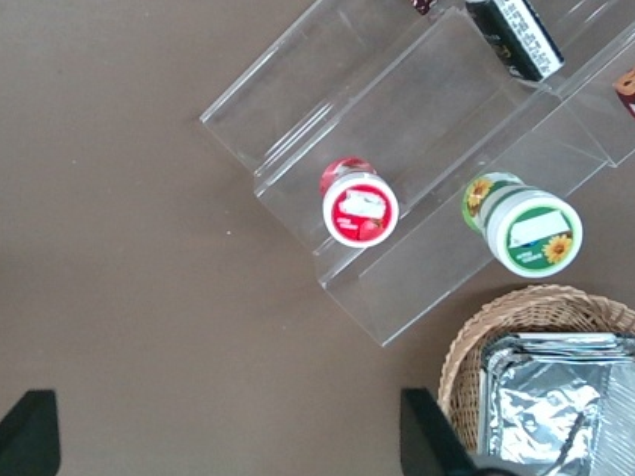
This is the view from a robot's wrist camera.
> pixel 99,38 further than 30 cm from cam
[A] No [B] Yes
B
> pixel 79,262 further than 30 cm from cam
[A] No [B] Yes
B
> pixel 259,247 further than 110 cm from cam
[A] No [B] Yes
A
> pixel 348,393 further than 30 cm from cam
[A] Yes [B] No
A
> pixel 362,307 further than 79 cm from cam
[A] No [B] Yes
A
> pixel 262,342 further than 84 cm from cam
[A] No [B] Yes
A
